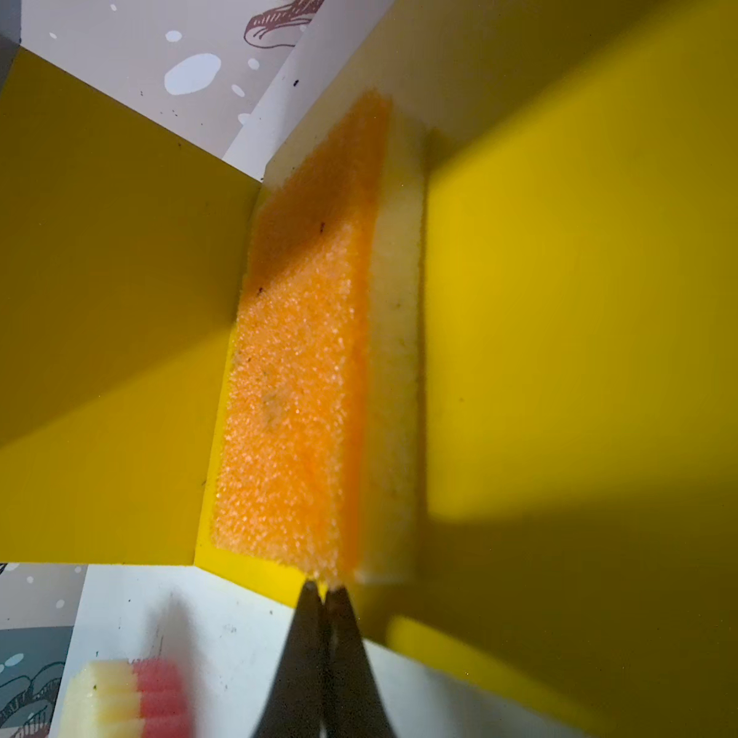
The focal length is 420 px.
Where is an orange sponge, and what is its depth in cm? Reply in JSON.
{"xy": [319, 470], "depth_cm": 9.0}
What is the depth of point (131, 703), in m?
0.17
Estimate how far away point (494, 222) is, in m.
0.09
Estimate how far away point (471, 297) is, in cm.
9.1
